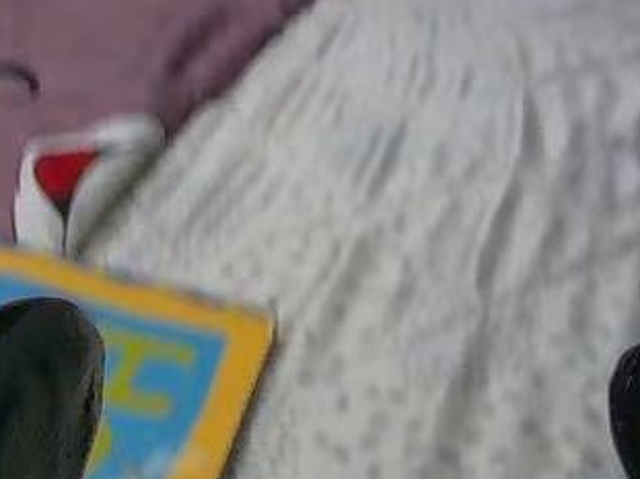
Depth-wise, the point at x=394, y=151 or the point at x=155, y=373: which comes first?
the point at x=155, y=373
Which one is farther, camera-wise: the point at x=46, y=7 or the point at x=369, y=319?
the point at x=46, y=7
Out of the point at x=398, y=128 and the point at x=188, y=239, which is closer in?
the point at x=188, y=239
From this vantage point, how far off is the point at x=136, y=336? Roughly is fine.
approx. 329 mm
